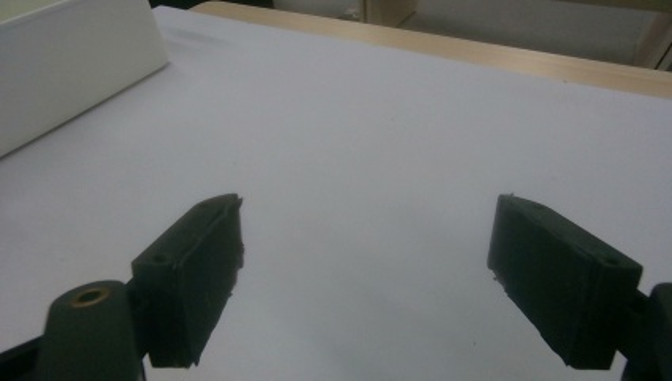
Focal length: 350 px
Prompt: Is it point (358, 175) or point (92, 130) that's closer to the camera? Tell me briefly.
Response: point (358, 175)

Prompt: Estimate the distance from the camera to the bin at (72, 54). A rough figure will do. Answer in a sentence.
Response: It's roughly 32cm from the lens.

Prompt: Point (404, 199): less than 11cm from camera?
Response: nope

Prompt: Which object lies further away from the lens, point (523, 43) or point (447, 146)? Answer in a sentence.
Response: My answer is point (523, 43).

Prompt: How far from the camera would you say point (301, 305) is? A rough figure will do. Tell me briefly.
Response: 20cm or so.

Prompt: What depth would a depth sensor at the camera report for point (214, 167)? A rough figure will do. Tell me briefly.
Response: 28cm or so.

